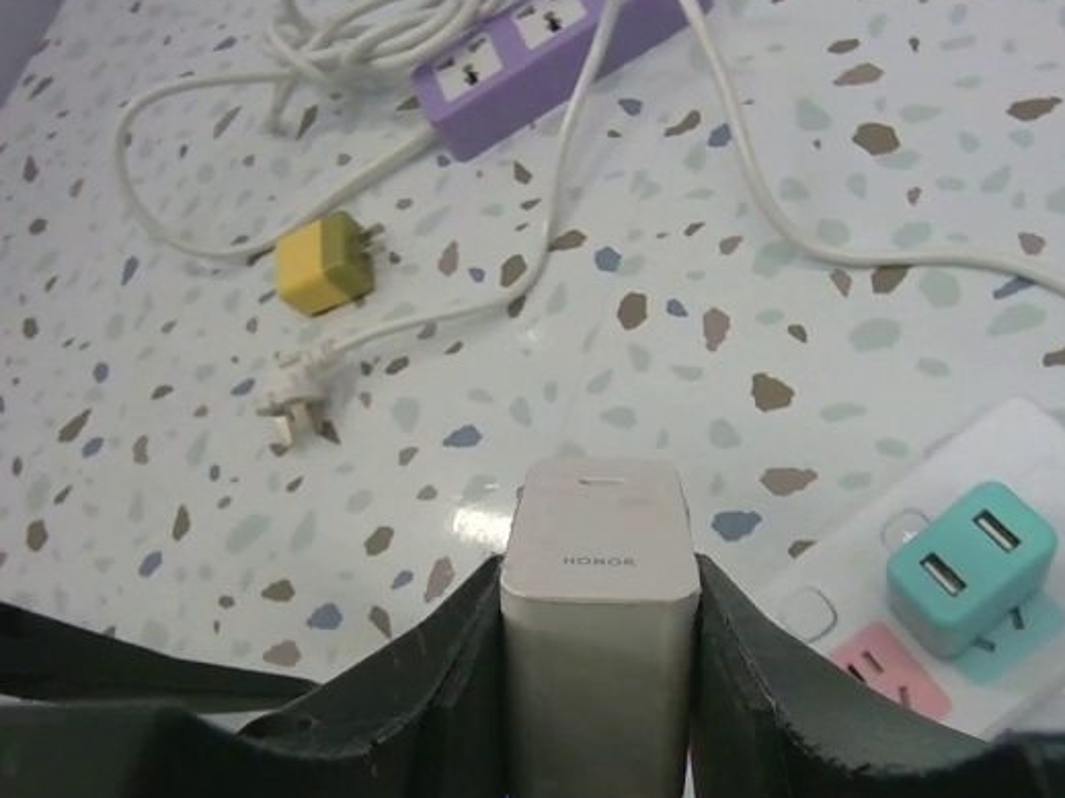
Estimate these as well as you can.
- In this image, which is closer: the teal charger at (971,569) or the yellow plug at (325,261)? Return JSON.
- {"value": "teal charger"}
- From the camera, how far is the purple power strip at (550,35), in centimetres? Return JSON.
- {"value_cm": 40.2}
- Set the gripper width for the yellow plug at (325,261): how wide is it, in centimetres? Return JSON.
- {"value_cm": 4.9}
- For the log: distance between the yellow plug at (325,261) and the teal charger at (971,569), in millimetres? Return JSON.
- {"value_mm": 337}
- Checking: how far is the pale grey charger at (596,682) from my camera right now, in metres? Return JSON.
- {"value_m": 0.115}
